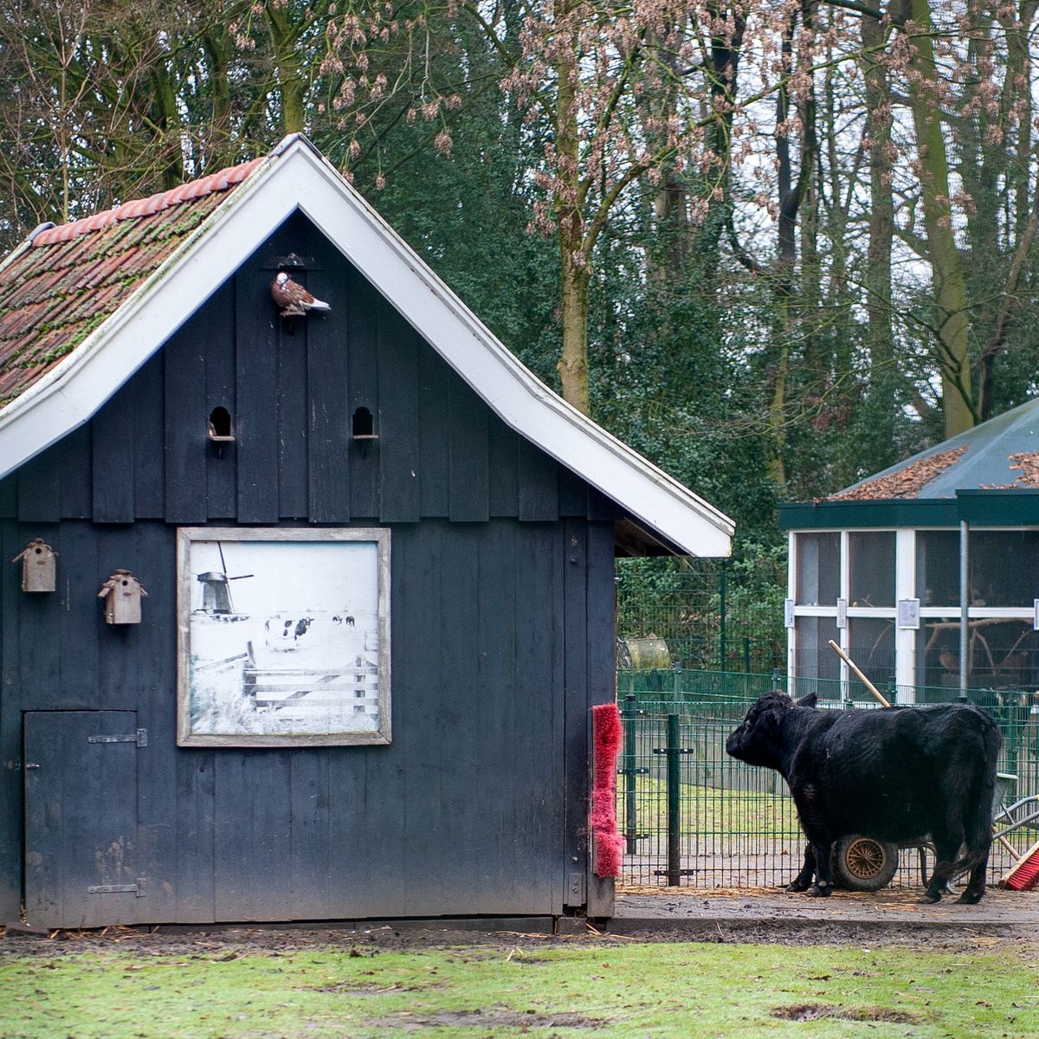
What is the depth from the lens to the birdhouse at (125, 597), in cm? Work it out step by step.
Opposite edges: (122, 569), (122, 625)
True size across the view ≈ 31.3 cm
Size in pixels = 625 - 569 = 56 px
Focal length ≈ 3330 px
Depth = focal length · true size / size in pixels = 3330 · 31.3 / 56 = 1861.2 cm
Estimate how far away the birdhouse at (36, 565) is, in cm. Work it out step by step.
Opposite edges: (38, 537), (38, 593)
True size across the view ≈ 30.6 cm
Size in pixels = 593 - 537 = 56 px
Depth = focal length · true size / size in pixels = 3330 · 30.6 / 56 = 1819.6 cm
